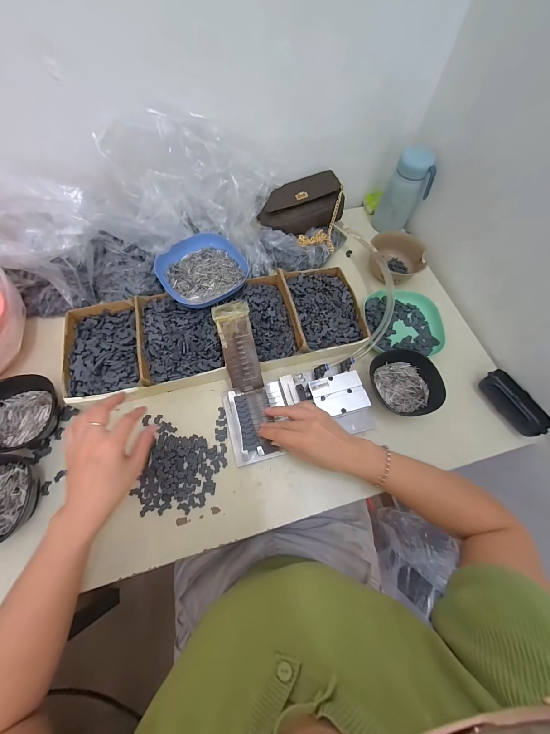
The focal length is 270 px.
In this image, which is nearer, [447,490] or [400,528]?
[447,490]

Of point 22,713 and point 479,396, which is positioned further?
point 479,396

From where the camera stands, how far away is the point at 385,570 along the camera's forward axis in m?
0.537

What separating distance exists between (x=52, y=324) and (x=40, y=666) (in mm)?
470

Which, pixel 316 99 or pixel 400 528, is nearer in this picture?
pixel 316 99

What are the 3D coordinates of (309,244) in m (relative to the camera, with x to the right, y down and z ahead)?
(0.069, -0.245, 0.537)

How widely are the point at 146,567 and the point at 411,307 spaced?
59.0cm

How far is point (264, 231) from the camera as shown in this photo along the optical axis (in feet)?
1.717

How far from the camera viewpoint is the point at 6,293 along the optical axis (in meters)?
0.382

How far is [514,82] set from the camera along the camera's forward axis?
1.407 feet

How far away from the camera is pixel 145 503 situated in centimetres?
37.0

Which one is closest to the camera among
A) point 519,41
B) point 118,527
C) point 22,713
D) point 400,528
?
point 22,713

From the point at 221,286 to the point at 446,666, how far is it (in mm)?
507

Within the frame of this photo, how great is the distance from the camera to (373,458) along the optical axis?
1.128ft

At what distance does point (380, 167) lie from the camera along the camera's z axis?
0.566 m

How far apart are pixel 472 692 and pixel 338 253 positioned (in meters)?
0.625

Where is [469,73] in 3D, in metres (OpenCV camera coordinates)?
(0.345, -0.521, 0.477)

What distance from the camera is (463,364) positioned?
491 mm

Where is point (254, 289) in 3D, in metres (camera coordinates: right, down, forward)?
(-0.036, -0.138, 0.480)

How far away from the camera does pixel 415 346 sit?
0.479m

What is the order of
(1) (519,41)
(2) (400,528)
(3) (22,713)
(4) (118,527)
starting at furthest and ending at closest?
(2) (400,528), (1) (519,41), (4) (118,527), (3) (22,713)

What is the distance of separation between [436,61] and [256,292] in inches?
18.88

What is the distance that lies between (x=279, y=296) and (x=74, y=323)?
34.8 centimetres
